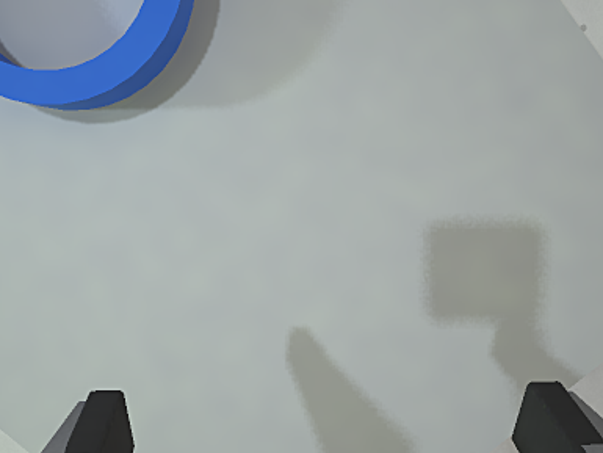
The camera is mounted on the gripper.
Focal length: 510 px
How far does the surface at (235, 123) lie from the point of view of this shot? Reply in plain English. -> Roughly 8.0 inches from the viewpoint.
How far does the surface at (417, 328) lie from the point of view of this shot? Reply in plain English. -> Roughly 8.7 inches from the viewpoint.
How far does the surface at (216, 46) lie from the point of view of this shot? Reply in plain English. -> Roughly 7.8 inches from the viewpoint.
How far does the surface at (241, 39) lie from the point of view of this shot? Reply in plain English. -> Roughly 7.8 inches from the viewpoint.
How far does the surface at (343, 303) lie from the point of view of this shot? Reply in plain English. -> Roughly 8.5 inches from the viewpoint.
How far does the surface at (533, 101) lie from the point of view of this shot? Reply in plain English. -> Roughly 8.3 inches from the viewpoint.
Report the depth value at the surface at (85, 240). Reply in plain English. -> Around 8.0 inches.
